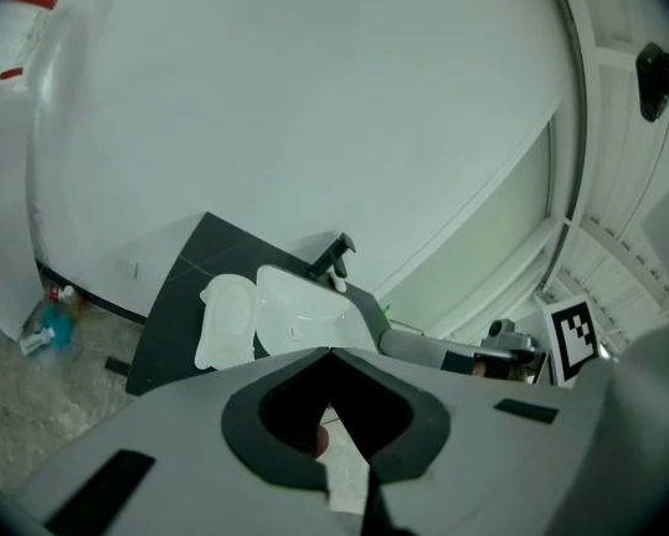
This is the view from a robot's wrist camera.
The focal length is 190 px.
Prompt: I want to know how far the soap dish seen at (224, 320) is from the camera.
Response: around 25.7 cm

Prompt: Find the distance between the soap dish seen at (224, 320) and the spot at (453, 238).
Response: around 125.8 cm

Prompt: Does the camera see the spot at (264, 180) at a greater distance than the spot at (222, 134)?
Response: yes

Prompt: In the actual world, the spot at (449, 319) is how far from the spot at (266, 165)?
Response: around 244.1 cm

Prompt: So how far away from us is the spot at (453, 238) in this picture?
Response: around 107.0 cm

